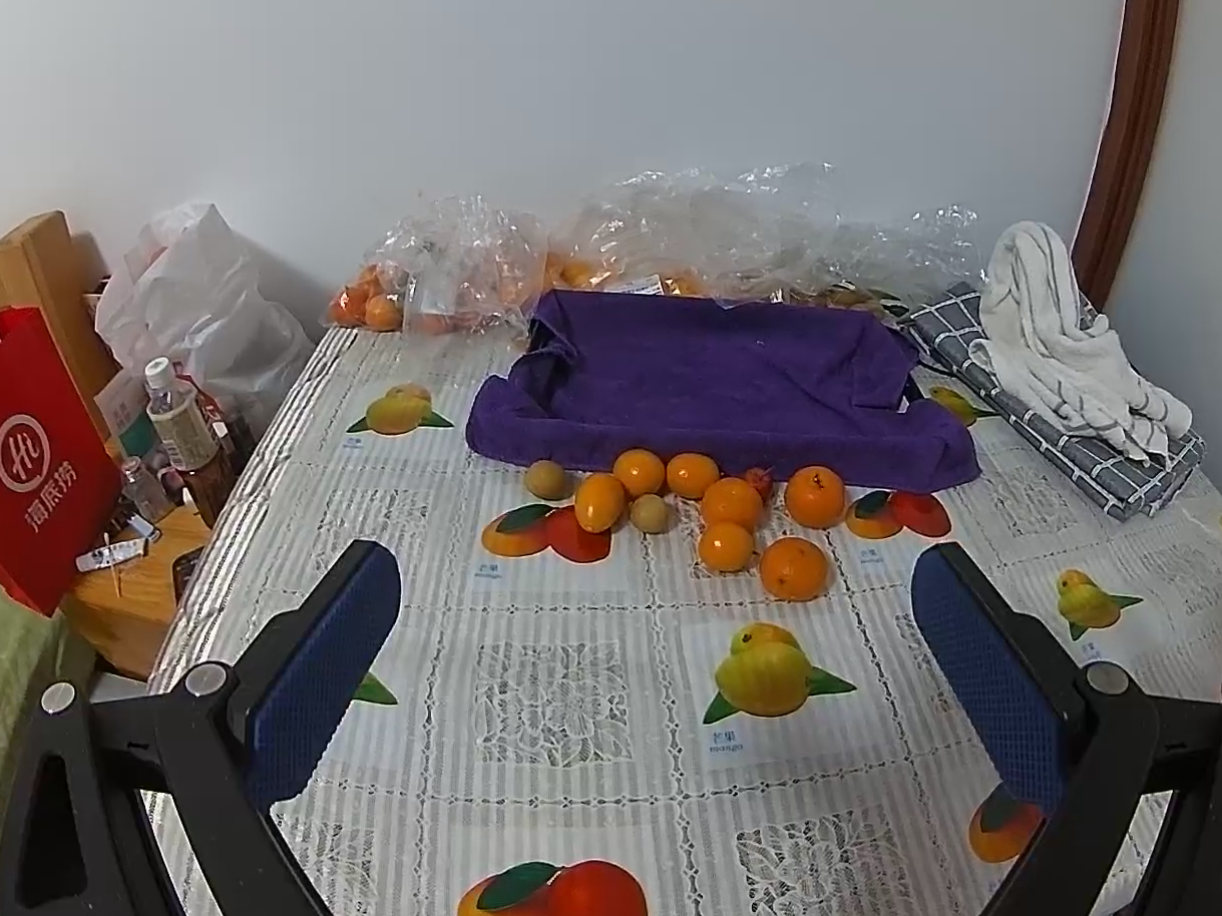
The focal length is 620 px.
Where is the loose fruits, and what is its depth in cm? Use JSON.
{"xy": [708, 508], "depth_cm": 38.7}
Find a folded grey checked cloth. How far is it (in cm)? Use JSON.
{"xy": [1099, 458], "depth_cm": 43.3}
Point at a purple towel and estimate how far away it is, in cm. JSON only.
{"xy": [718, 388], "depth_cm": 52.7}
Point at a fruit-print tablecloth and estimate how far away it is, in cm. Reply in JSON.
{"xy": [567, 699], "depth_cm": 28.6}
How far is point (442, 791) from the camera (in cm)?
23.3
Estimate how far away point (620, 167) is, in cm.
63.8
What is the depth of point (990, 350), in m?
0.53
